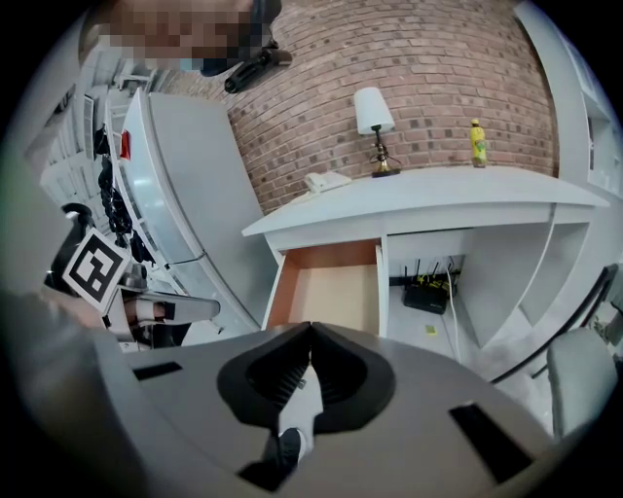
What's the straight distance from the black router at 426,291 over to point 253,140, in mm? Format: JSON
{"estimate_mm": 1446}
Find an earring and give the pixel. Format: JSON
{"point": null}
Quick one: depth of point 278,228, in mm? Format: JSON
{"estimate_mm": 309}
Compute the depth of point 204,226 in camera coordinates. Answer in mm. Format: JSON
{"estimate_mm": 564}
